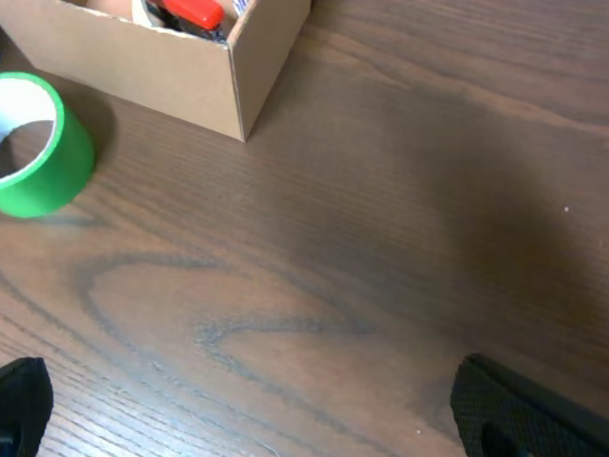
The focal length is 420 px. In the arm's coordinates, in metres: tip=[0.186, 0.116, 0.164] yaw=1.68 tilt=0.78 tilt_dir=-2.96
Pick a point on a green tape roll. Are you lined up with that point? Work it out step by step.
Green tape roll: pixel (11, 99)
Where the gripper would land if lowered straight down: (268, 387)
Error right in the picture: about -0.183 m
Error up in the picture: about 0.193 m
Picture right, in the arm's axes = (cos(yaw), sin(yaw)) = (cos(1.68), sin(1.68)) = (-0.109, 0.994)
Picture up, in the arm's axes = (-sin(yaw), cos(yaw)) = (-0.994, -0.109)
Move = error right * picture right + error up * picture up = -0.183 * (-0.109, 0.994) + 0.193 * (-0.994, -0.109) = (-0.172, -0.203) m
Goal = tip + move = (0.186, 0.116) + (-0.172, -0.203) = (0.014, -0.087) m
Distance to move = sqrt((-0.172)^2 + (-0.203)^2) = 0.266 m
Lined up (within 0.02 m)? 0.266 >= 0.02, so no
